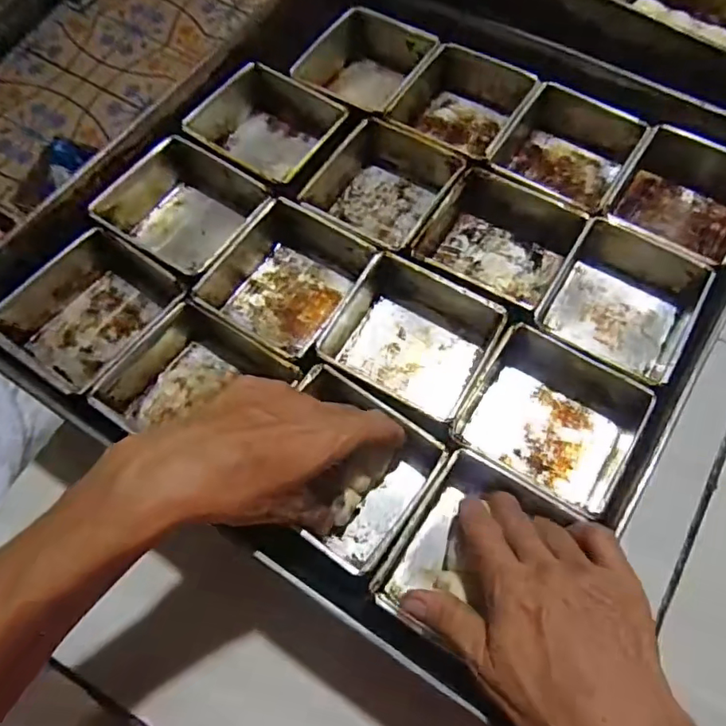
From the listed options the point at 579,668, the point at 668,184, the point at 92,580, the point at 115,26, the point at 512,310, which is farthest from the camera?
the point at 115,26

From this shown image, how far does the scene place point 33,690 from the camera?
2.604 ft

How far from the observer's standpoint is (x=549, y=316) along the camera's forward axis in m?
0.411

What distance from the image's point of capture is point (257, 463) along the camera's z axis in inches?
10.81

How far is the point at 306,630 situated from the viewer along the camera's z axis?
503 millimetres

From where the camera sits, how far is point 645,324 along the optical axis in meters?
0.402

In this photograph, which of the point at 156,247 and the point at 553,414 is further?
the point at 156,247

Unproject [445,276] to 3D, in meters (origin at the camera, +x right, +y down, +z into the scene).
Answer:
(0.062, -0.063, 0.391)

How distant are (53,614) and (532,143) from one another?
1.624 ft

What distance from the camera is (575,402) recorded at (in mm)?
383

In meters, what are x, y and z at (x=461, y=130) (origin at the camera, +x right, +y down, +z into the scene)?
(0.093, -0.216, 0.500)

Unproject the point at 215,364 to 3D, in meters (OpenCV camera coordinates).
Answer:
(-0.113, 0.002, 0.422)

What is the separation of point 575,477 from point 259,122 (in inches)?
16.63

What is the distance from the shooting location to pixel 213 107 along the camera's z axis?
0.491 meters

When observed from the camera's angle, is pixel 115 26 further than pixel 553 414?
Yes

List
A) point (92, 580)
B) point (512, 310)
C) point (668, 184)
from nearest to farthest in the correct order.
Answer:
1. point (92, 580)
2. point (512, 310)
3. point (668, 184)

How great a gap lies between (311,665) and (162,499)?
0.331 metres

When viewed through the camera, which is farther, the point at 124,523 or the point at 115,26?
the point at 115,26

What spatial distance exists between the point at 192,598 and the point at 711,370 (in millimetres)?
511

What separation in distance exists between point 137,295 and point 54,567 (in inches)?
10.26

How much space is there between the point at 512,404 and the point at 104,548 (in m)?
0.272

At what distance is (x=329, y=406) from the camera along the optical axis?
315 millimetres

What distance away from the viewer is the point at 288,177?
0.442 metres
